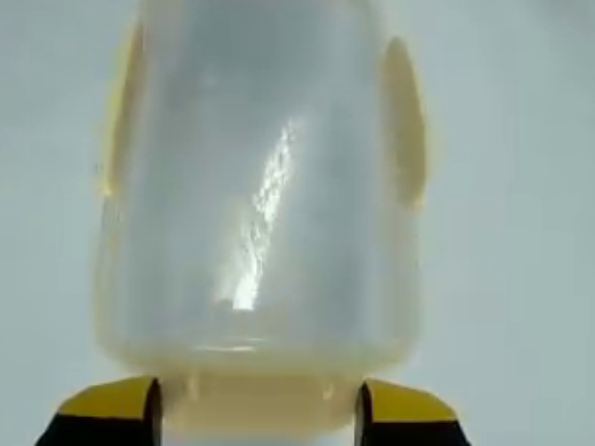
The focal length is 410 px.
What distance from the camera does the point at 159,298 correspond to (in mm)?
174

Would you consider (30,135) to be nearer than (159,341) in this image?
No

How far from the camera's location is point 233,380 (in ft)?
0.394

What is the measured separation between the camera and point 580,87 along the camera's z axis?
1.027ft

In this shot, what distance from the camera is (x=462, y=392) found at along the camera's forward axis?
226 mm

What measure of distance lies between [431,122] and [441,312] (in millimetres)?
125

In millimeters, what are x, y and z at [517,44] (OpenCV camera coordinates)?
(203, -153, 307)

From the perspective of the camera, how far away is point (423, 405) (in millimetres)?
93

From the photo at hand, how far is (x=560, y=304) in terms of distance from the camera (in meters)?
0.253

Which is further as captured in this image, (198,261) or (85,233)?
(85,233)

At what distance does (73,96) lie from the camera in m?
0.226

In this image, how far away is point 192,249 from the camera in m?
0.179

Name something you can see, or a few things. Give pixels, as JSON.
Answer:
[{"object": "clear plastic container", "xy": [253, 171]}]

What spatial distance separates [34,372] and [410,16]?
358 millimetres

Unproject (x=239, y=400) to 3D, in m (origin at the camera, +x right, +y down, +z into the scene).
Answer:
(-0.016, 0.055, 0.117)

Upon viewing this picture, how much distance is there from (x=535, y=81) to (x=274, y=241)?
27.8 cm

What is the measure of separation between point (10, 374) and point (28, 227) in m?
0.088
